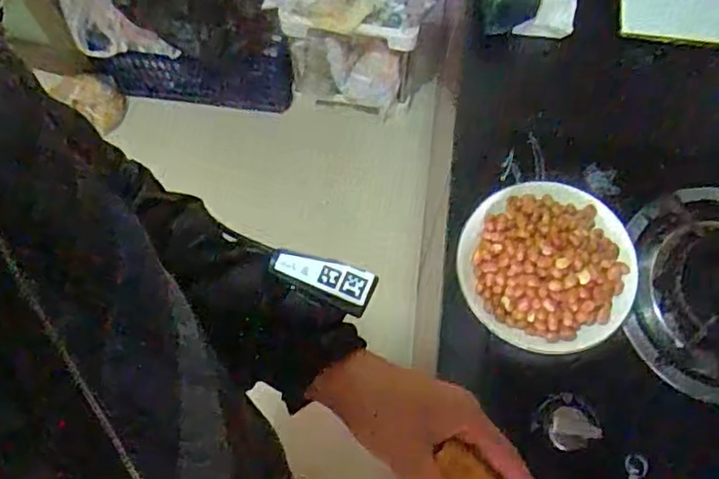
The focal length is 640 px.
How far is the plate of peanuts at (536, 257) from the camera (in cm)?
64.2
